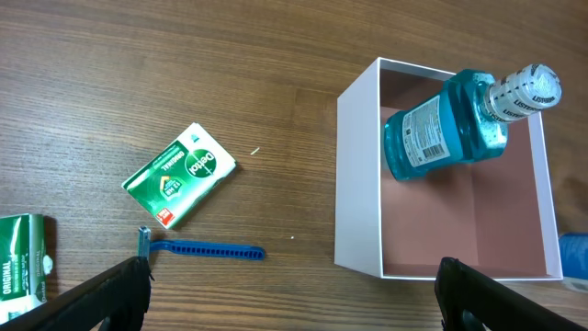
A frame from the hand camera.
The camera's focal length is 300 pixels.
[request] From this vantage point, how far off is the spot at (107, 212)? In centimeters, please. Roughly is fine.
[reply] Estimated at 27cm.
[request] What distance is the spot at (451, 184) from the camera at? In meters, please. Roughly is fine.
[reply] Estimated at 0.37m.
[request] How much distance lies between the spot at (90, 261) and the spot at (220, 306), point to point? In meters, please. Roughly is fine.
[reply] 0.12m or so.
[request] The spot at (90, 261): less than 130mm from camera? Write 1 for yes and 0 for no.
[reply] 0
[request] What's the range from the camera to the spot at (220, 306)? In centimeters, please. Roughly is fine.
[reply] That's 28cm.
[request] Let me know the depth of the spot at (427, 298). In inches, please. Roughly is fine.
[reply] Looks like 13in.
